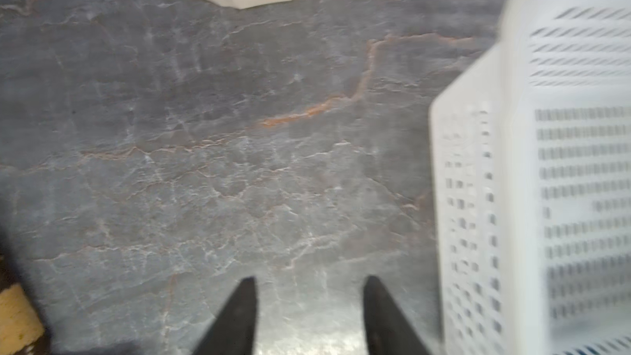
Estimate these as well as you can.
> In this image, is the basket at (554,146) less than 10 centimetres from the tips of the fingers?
nope
